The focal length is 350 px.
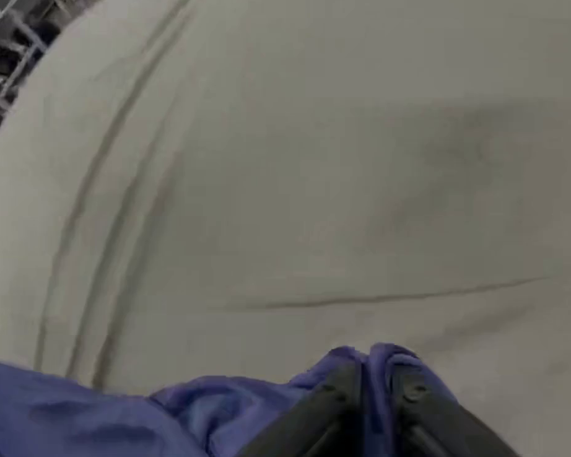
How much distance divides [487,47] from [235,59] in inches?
12.05

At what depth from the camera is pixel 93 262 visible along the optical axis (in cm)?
38.4

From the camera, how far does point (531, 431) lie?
0.152 m

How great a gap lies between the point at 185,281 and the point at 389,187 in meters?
0.194

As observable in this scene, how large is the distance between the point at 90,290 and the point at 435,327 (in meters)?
0.359

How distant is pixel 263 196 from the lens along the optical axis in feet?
1.017

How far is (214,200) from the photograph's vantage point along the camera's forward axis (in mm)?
334

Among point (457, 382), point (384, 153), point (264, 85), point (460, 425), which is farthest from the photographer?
point (264, 85)

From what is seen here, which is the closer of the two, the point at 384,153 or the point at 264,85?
the point at 384,153

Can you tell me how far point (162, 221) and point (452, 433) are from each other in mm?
339

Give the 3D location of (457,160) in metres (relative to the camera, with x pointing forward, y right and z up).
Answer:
(0.243, 0.130, 0.053)

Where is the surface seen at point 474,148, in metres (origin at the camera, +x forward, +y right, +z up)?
(0.241, 0.145, 0.063)

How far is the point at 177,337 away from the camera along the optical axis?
293mm

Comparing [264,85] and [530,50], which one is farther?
[264,85]

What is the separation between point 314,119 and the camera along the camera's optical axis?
32.2cm

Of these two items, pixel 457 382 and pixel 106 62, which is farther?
pixel 106 62

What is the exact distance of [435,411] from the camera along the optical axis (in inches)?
2.65

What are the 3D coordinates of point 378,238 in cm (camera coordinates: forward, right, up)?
(24.8, 6.7, -0.8)

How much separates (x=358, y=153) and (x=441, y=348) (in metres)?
0.168

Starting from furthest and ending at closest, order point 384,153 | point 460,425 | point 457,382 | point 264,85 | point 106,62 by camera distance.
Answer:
point 106,62 > point 264,85 > point 384,153 > point 457,382 > point 460,425

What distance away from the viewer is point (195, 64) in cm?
46.5

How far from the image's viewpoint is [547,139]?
215 mm

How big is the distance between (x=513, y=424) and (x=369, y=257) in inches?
5.90
